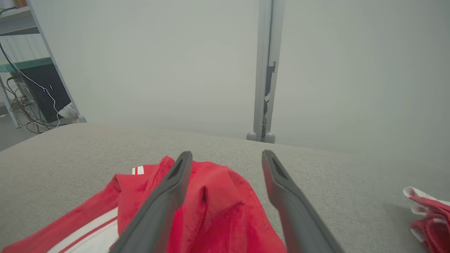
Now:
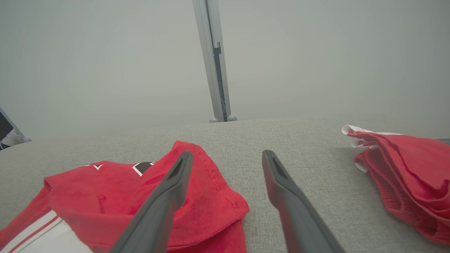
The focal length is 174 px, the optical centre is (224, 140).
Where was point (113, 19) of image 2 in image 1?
[179, 26]
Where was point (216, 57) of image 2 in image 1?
[268, 74]
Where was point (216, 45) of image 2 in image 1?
[271, 64]
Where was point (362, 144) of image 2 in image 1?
[425, 212]
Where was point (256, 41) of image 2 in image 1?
[312, 66]
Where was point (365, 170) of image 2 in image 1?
[421, 240]
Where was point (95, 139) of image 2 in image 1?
[146, 136]
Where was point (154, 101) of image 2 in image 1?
[199, 106]
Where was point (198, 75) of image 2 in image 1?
[246, 88]
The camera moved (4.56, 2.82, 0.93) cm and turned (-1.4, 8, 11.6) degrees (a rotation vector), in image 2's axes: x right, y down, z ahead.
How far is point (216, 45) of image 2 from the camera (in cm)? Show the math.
Same point in image 1: (271, 64)
Lens distortion: small
With the camera's turn undone = (271, 64) rotated by (1.4, -8, -11.6) degrees = (230, 55)
Disparity in x = 230 - 216 = 14 px
Pixels from centre = 230 - 224 = 6 px
Depth = (focal length * move right - pixels from centre * move ahead) / disparity = (174 * 4.56 - 6 * 0.93) / 14 = (793.44 - 5.58) / 14 = 787.86 / 14 = 56.3 cm
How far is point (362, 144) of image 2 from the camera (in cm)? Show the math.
Same point in image 1: (425, 212)
Lens distortion: too large to triangulate
Depth ≈ 20.4 cm
